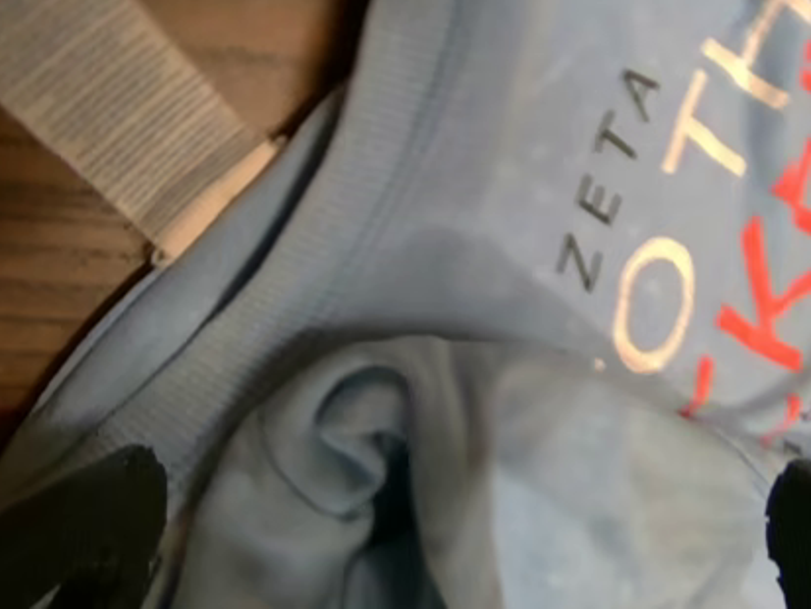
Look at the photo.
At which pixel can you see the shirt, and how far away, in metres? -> (489, 158), 0.148 metres
